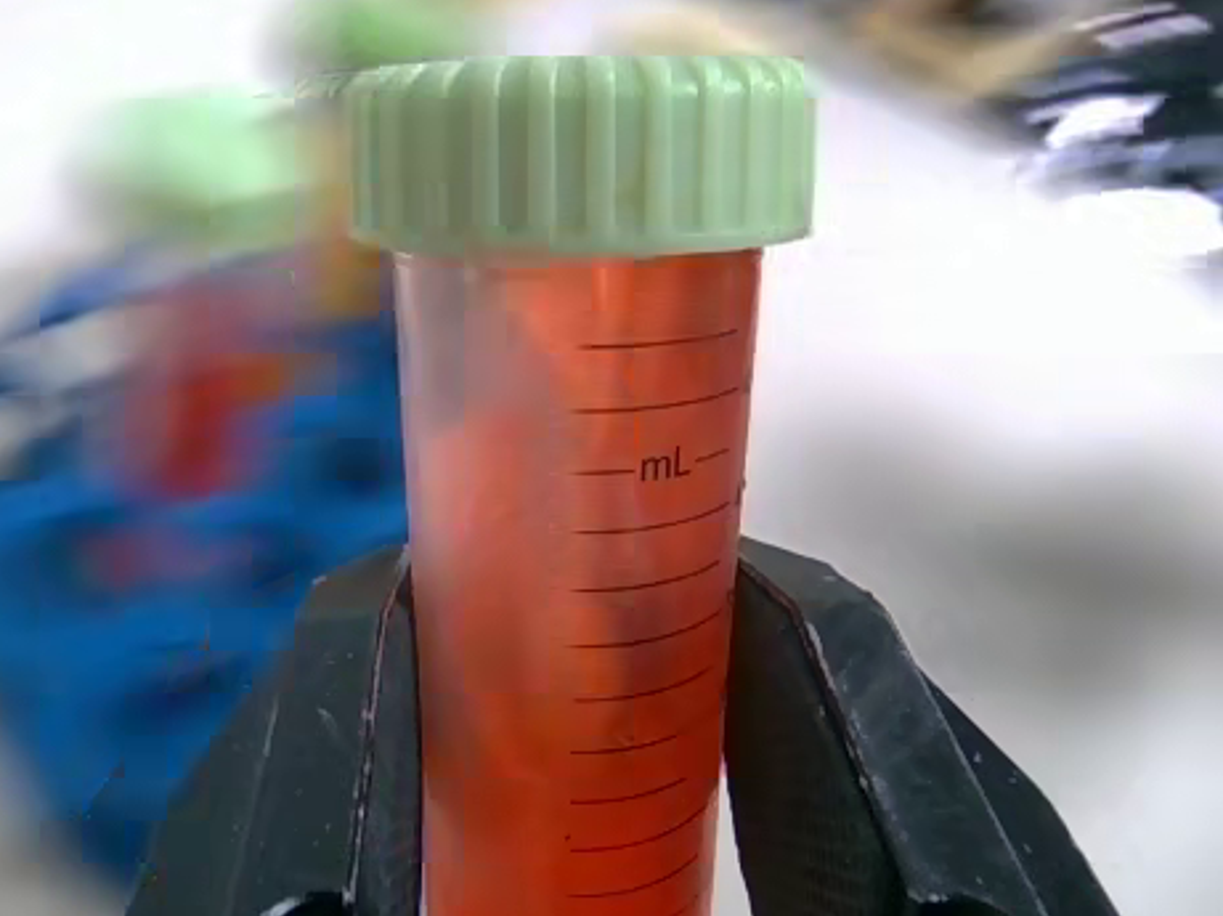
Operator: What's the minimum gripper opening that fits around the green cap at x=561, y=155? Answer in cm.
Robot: 1.2cm.
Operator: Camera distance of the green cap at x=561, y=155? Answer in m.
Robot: 0.065m.
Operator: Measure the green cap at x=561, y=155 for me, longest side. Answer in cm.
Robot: 3.1cm.
